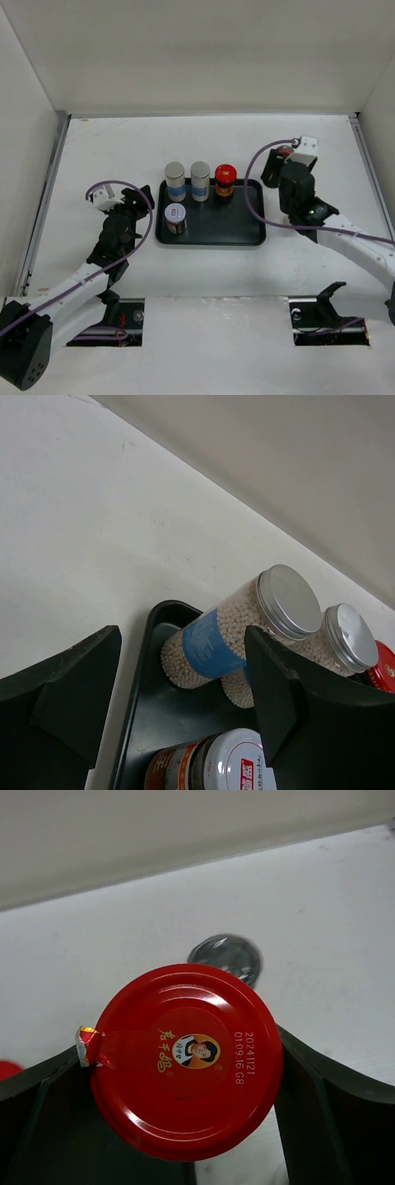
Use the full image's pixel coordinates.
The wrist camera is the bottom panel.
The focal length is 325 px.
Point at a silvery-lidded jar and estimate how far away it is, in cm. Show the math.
Location: (225, 956)
Endpoints: (200, 943), (261, 967)
Span in pixels = sqrt((261 - 200)^2 + (967 - 943)^2) = 66 px
True span ≈ 5.6 cm
Depth = focal length * true span / span in pixels = 325 * 5.6 / 66 = 27.6 cm
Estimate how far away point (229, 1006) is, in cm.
10.9
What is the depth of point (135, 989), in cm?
11.0
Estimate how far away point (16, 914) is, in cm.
52.1
